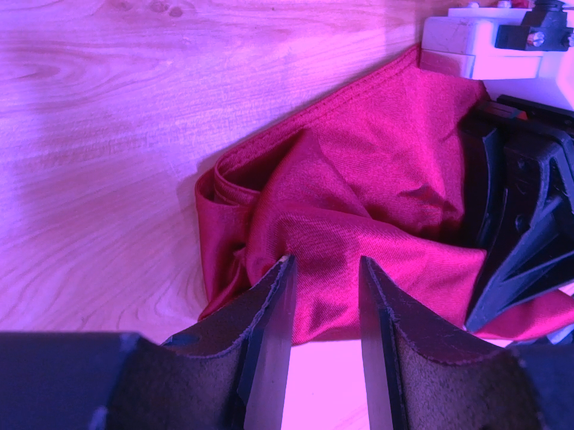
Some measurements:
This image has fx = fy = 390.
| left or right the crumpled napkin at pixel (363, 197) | right |
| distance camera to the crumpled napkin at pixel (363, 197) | 18.7 cm |
